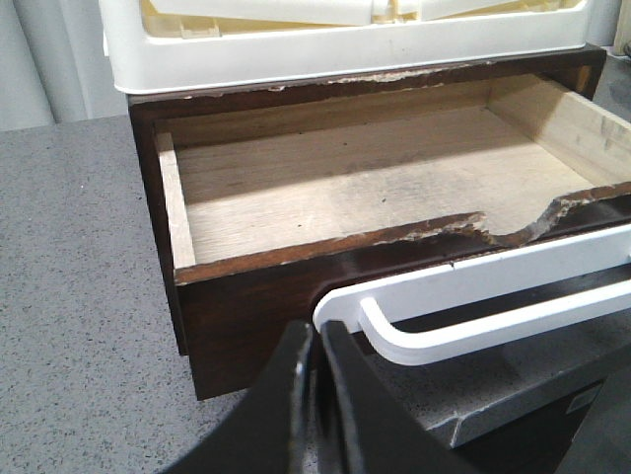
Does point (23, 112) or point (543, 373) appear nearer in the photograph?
point (543, 373)

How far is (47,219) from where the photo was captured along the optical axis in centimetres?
49.3

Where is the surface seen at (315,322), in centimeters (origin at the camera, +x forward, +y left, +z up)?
(19.9, 0.1, -4.4)

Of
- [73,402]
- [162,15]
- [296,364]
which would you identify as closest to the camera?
[296,364]

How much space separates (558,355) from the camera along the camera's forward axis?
0.370m

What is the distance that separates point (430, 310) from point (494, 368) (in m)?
0.185

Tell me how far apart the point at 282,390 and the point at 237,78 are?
22.5 centimetres

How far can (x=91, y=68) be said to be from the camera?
638mm

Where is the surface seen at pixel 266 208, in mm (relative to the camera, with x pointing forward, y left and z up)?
(320, 33, 4)

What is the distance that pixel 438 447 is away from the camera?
0.205ft

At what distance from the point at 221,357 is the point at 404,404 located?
0.602 feet

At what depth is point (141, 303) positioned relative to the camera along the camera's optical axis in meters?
0.407

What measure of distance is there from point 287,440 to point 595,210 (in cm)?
21.5

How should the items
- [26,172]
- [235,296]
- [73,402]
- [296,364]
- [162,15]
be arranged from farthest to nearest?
[26,172], [73,402], [162,15], [235,296], [296,364]

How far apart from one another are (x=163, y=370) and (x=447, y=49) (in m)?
0.297

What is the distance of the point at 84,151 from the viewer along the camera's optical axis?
60.3 centimetres

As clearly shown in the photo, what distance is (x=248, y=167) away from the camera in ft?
1.170

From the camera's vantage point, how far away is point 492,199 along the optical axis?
0.342 meters

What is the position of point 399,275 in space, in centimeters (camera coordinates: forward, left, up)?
(20.4, -3.5, -2.5)

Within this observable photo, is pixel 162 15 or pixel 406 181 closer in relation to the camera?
pixel 162 15

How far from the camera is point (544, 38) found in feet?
1.120

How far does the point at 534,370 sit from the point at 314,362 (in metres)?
0.311

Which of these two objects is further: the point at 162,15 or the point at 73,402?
the point at 73,402
